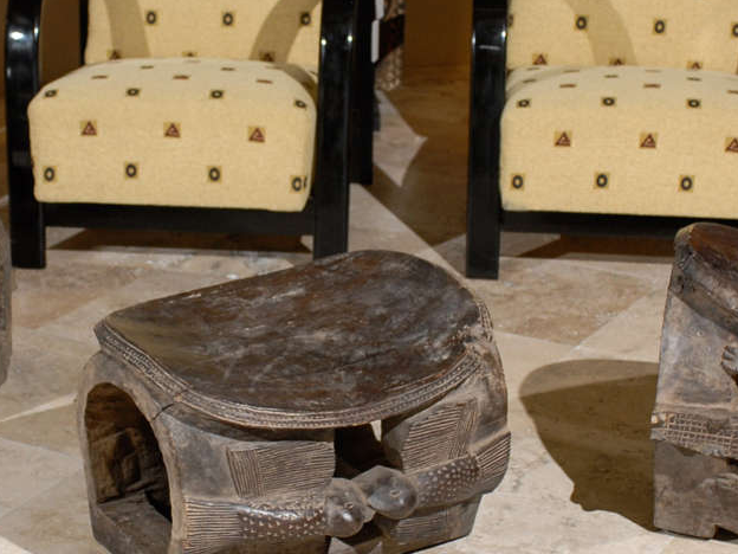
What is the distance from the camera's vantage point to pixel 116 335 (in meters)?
2.22

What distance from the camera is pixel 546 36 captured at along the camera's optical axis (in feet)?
12.7

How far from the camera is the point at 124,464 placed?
240 cm

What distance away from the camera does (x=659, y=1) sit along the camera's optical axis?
3.82 meters

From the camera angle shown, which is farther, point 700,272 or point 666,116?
point 666,116

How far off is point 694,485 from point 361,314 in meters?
0.53

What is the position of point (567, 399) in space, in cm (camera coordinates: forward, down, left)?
(297, 22, -35)

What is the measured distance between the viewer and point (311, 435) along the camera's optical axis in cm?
214

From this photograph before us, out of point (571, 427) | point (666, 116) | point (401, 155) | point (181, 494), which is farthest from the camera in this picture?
point (401, 155)

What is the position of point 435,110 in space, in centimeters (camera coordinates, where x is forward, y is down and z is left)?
(505, -51, -20)

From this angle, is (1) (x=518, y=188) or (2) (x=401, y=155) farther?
(2) (x=401, y=155)

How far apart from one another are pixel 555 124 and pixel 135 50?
41.8 inches

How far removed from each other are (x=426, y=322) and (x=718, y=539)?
0.54m

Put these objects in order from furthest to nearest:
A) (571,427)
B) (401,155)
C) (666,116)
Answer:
(401,155), (666,116), (571,427)

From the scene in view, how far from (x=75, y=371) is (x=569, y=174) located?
109 cm

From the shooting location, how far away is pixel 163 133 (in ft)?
11.1

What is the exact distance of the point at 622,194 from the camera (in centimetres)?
341

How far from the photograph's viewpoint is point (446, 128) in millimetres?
4859

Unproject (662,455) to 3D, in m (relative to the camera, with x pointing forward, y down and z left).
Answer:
(2.35, 0.25, -0.41)

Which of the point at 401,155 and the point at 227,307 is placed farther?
the point at 401,155

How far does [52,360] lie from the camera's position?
121 inches

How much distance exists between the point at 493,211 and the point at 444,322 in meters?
1.23

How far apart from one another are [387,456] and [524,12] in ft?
5.99
